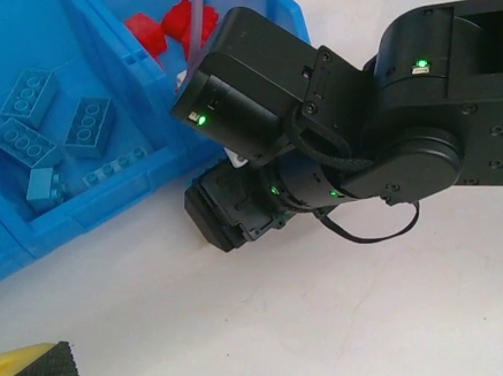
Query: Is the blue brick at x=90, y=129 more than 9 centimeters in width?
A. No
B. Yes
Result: A.
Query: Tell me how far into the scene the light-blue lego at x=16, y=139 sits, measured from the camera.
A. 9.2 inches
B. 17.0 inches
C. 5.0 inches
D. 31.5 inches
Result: B.
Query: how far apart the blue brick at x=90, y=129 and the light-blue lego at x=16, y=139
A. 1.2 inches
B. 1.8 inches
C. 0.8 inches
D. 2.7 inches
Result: D.
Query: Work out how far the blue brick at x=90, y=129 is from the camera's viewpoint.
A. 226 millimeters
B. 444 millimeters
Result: B.
